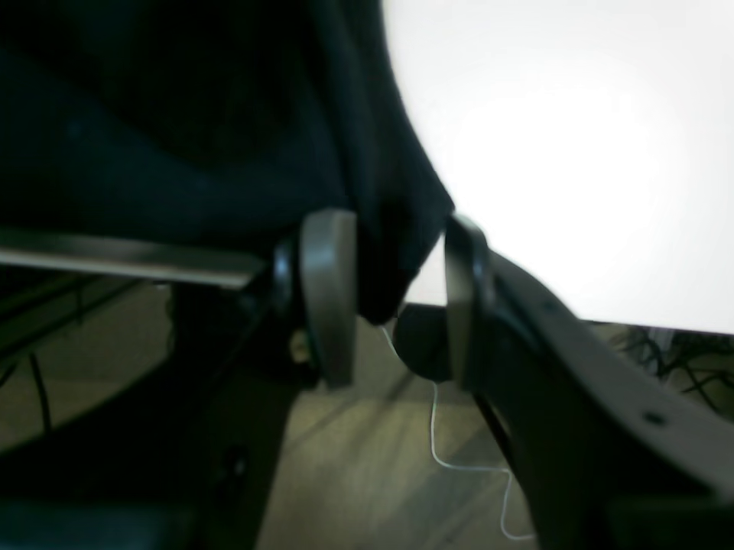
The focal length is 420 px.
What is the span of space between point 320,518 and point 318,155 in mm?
1124

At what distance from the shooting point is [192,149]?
125mm

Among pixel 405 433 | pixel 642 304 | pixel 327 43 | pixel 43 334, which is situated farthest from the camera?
pixel 405 433

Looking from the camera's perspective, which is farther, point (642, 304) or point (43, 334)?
point (43, 334)

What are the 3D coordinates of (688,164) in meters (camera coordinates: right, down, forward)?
(0.118, -0.041, 0.144)

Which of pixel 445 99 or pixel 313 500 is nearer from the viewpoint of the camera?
pixel 445 99

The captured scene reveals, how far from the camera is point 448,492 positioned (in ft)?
3.39

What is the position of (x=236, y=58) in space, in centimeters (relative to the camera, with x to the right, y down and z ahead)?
(-3.6, -6.1, 12.0)

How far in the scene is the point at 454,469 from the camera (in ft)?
3.33

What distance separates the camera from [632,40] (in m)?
0.13

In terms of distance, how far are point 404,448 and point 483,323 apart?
100.3 cm

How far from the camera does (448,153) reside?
14.1cm

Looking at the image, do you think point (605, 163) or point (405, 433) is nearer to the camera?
point (605, 163)

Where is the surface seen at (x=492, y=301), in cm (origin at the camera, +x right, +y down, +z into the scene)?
(2.4, 0.5, 8.0)

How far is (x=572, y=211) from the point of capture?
14.9 centimetres

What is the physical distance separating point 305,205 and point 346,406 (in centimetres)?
89.2

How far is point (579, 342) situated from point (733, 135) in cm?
14.0

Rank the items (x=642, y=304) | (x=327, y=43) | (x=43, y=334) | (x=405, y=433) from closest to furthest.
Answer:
(x=327, y=43)
(x=642, y=304)
(x=43, y=334)
(x=405, y=433)

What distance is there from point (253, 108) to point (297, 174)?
22 millimetres

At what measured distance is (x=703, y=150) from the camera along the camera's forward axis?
143 mm

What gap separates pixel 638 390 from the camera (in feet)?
0.18

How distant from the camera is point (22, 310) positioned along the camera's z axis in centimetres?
33.9

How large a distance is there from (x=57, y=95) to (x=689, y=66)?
0.643ft
